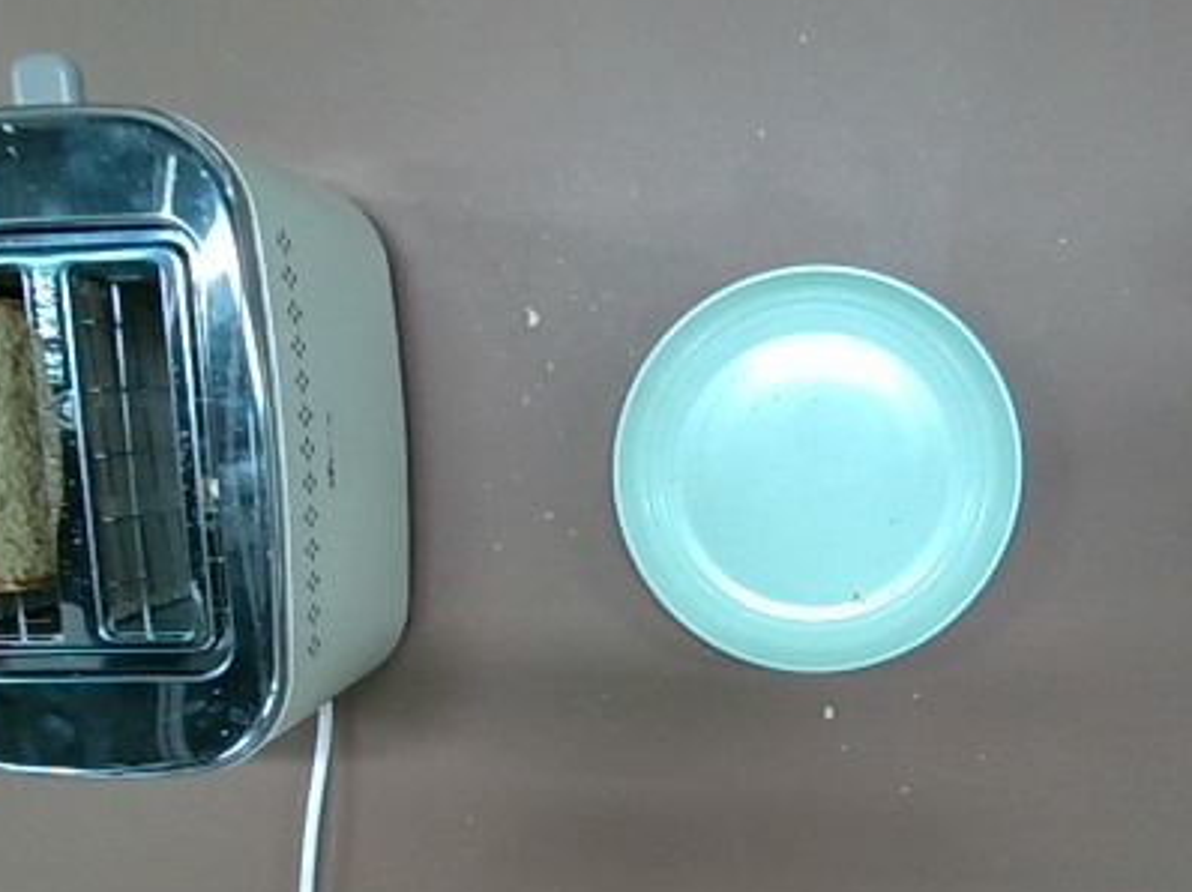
Prompt: I'm curious how wide the blue plate at [816, 447] is.
Response: Close to 0.198 meters.

Prompt: What distance separates the toaster at [205, 297] from the blue plate at [816, 447]?
Response: Estimated: 0.294 meters.

Prompt: I need to know which is nearer the camera, the toaster at [205, 297] or the blue plate at [816, 447].
Response: The toaster is closest.

